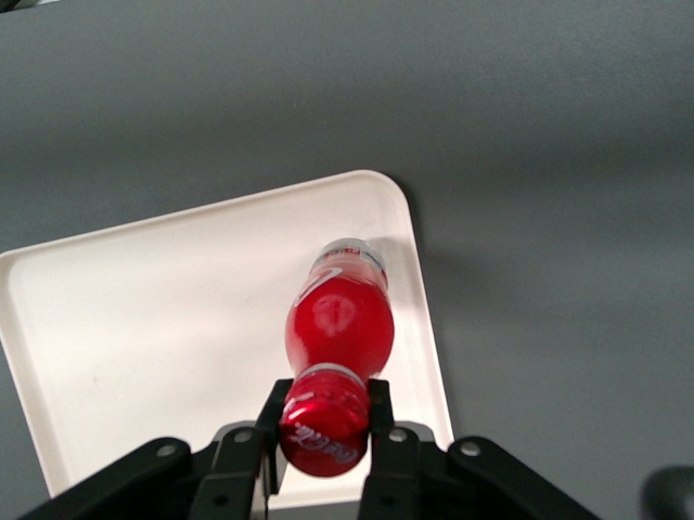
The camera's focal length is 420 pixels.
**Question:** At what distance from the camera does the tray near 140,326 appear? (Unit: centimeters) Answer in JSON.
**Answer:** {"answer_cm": 35.6}

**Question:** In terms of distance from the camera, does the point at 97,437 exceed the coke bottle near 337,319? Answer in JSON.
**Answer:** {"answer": true}

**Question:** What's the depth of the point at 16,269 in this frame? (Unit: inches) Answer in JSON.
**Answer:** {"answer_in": 14.2}

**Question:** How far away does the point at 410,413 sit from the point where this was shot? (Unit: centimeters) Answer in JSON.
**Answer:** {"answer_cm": 34.2}

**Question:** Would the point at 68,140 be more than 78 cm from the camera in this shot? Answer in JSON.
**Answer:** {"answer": false}

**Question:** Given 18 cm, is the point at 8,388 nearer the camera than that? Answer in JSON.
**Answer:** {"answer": false}

